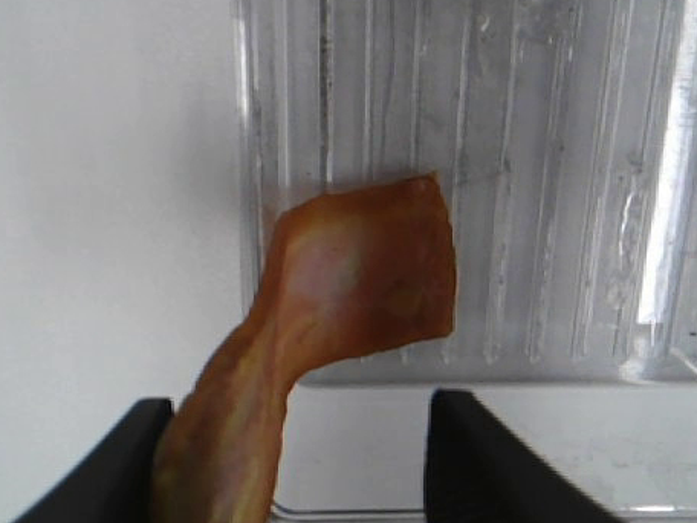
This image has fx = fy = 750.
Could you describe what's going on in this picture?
A floppy, reddish-brown strip that looks like bacon or a similar piece of meat hangs in front of the camera, near dark gripper fingers at the bottom edge. Behind it is a clear, ribbed plastic container resting on a pale surface.
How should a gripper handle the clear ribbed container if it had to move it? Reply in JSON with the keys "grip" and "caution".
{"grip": "hold it gently by an edge or side wall", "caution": "avoid squeezing hard, since it looks like thin plastic that could bend or crack"}
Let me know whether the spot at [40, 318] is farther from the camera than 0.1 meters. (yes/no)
yes
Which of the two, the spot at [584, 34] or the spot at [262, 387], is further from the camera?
spot at [584, 34]
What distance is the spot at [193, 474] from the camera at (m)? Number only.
0.10
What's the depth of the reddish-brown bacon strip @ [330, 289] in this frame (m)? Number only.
0.19
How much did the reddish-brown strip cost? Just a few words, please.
Can't tell from the photo.
